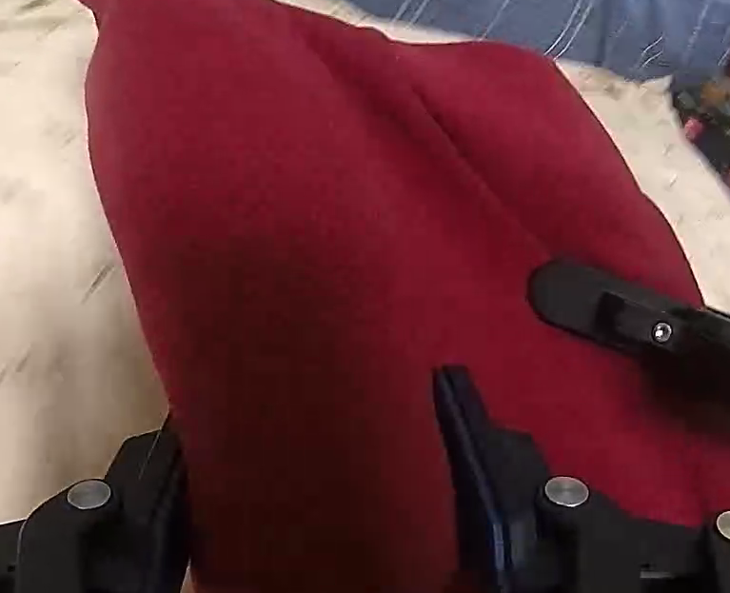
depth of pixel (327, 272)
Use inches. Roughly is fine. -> ~4 in
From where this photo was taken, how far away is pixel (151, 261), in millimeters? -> ~102 mm
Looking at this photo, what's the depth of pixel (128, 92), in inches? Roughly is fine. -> ~4 in
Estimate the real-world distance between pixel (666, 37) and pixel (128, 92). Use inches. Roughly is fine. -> ~21 in
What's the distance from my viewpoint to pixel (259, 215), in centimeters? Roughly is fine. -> ~10 cm
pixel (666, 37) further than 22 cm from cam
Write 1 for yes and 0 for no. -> 1
